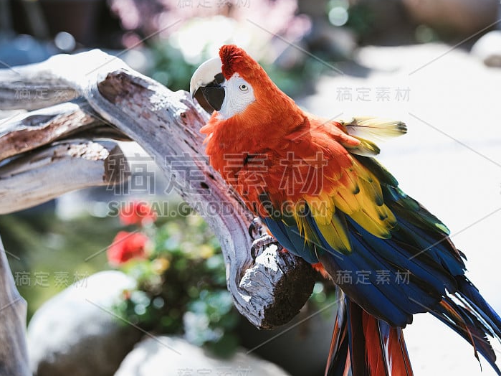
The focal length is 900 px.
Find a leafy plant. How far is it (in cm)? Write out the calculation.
Position in the image: (178, 283)
Opposite edges: (123, 219), (228, 355)
Size in the image = sqrt((228 - 123)**2 + (355 - 219)**2) = 172 px
Real size ~ 32.5 cm
Distance from the camera = focal length * real size / size in the image = 900 * 32.5 / 172 = 170.1 cm
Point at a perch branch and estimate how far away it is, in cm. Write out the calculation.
Position in the image: (202, 190)
Opposite edges: (114, 63), (294, 315)
Size in the image = sqrt((294 - 114)**2 + (315 - 63)**2) = 310 px
Real size ~ 45.2 cm
Distance from the camera = focal length * real size / size in the image = 900 * 45.2 / 310 = 131.2 cm
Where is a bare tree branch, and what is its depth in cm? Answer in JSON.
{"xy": [44, 177], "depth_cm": 139.5}
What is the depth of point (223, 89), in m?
1.25
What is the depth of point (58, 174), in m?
1.39
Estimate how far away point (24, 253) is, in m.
2.28
